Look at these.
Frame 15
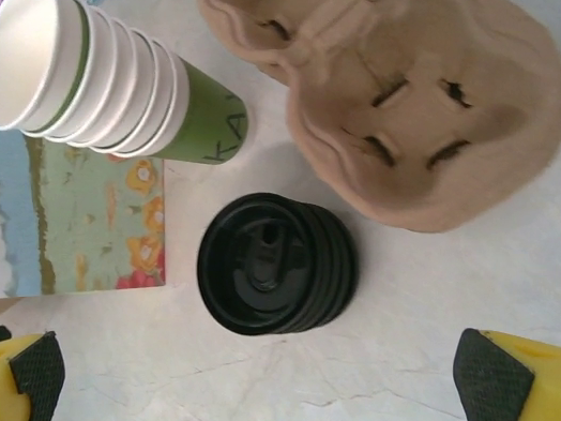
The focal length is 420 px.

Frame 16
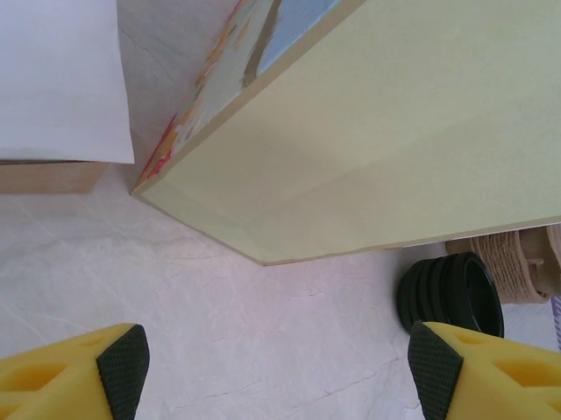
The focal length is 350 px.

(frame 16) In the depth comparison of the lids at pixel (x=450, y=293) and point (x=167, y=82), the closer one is point (x=167, y=82).
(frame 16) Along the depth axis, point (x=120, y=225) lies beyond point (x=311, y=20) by 124 millimeters.
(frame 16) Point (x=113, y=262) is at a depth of 202 millimeters.
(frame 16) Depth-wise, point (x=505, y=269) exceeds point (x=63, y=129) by 223 millimeters.
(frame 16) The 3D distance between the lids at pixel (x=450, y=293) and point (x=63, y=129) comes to 308 millimeters.
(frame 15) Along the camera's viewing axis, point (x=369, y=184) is 203 millimeters out.
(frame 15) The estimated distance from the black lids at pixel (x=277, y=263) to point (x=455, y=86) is 150 millimeters.
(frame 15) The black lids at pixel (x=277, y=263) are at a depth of 284 millimeters.
